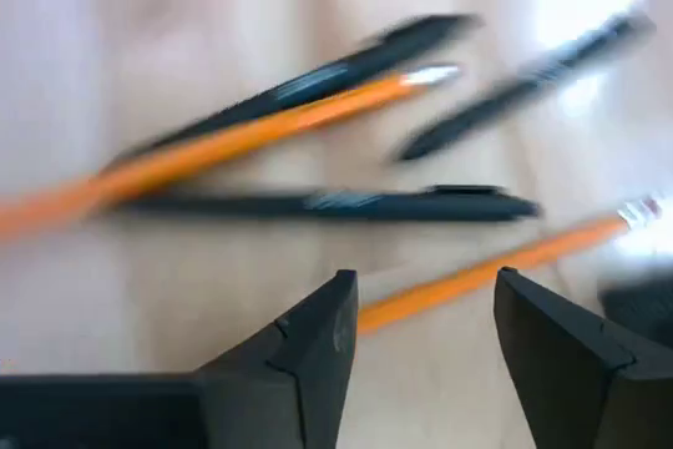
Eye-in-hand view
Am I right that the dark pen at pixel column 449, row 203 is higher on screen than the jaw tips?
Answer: Yep.
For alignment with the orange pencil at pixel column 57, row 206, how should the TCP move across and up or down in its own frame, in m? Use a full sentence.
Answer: To center the orange pencil at pixel column 57, row 206 on the tool axis, the gripper moves 0.105 metres to the left and 0.021 metres up.
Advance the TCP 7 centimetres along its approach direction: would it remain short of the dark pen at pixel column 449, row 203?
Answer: Nope.
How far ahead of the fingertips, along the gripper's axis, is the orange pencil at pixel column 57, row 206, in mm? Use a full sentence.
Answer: The axial distance from the jaws to the orange pencil at pixel column 57, row 206 is 11 millimetres.
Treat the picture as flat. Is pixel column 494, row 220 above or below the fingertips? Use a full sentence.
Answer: Pixel column 494, row 220 appears above the fingertips in the picture.
